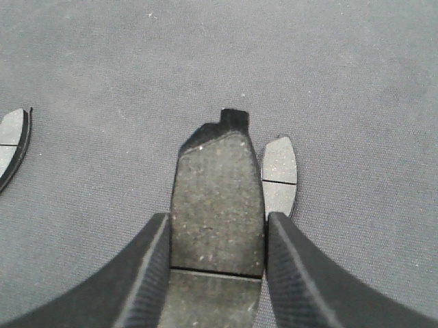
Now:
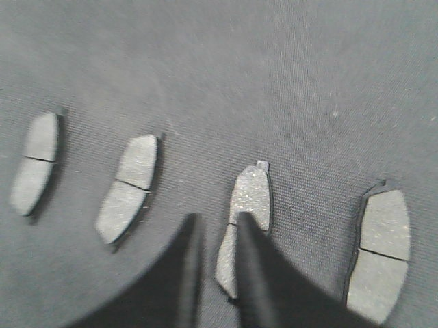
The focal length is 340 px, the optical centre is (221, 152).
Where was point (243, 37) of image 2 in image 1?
[175, 49]
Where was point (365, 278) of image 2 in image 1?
[266, 199]
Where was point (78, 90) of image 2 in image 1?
[43, 94]
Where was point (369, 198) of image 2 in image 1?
[267, 144]
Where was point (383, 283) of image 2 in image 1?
[279, 200]
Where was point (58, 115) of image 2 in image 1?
[24, 111]
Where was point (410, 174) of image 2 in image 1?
[296, 129]
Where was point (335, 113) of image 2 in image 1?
[243, 94]
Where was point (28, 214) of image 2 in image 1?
out of view
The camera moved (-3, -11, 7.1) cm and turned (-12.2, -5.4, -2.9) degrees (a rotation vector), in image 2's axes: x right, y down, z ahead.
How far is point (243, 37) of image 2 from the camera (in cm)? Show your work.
Same point in image 1: (175, 49)
Lens distortion: small
With the camera's turn undone = (175, 49) rotated by (12.2, 5.4, 2.9) degrees = (212, -37)
Shift in y = -37 - 37 = -74 px
Pixels from centre = -37 - 152 = -189 px
Depth = (focal length · move down - pixels from centre · move ahead) / shift = (340 · (-11) - (-189) · 7.1) / (-74) = (-3740 - (-1341.9)) / (-74) = -2398.1 / (-74) = 32.4 cm
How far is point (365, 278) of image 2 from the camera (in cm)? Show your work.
Same point in image 1: (266, 199)
Lens distortion: small
With the camera's turn undone = (266, 199) rotated by (12.2, 5.4, 2.9) degrees = (298, 129)
Shift in y = 129 - 278 = -149 px
Pixels from centre = 129 - 152 = -23 px
Depth = (focal length · move down - pixels from centre · move ahead) / shift = (340 · (-11) - (-23) · 7.1) / (-149) = (-3740 - (-163.3)) / (-149) = -3576.7 / (-149) = 24.0 cm
